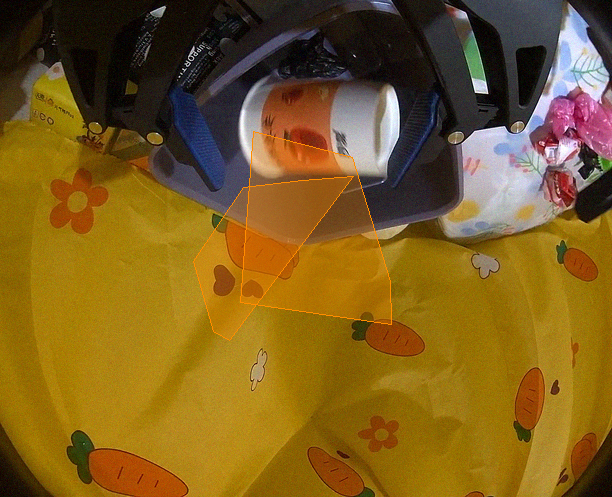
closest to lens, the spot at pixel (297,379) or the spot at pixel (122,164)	spot at pixel (122,164)
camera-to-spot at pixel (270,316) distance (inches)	14.9
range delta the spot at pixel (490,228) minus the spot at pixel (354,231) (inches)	3.7
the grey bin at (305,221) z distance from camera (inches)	12.7
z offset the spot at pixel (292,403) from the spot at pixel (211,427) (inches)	6.0
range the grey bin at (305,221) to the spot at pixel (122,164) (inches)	10.8
